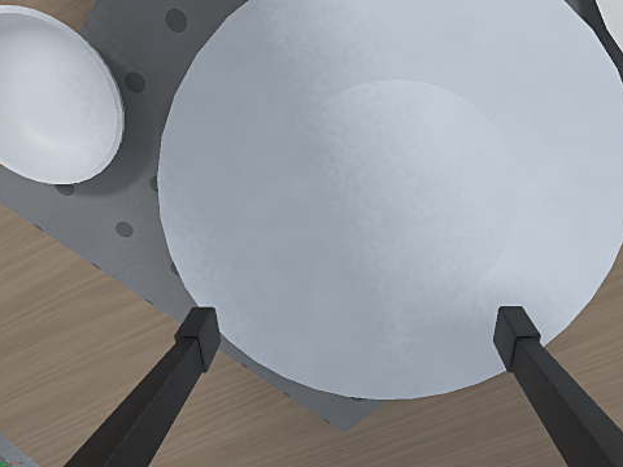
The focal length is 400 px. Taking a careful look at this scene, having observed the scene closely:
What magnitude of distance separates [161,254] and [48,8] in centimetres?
14.2

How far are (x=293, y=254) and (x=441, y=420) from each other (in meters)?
0.183

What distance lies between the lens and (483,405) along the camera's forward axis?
0.968 feet

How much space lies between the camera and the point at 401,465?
329 mm

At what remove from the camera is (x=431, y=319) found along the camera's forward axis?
261 mm

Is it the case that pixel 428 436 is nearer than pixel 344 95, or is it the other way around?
pixel 344 95

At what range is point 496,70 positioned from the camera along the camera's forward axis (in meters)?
0.194

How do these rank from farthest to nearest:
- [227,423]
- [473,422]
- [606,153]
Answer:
[227,423] > [473,422] > [606,153]

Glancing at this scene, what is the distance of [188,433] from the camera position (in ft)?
1.094

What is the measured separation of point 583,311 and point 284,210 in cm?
21.2

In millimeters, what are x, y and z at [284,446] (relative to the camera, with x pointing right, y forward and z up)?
(-21, 331, -175)

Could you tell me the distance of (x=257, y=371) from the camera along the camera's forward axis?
30.0 cm

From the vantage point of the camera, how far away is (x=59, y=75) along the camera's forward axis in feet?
0.736

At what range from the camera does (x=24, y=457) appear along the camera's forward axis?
1.433m

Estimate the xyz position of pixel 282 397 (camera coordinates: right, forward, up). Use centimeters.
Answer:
(-2.2, 30.9, -12.6)

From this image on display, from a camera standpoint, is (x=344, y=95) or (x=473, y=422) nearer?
(x=344, y=95)
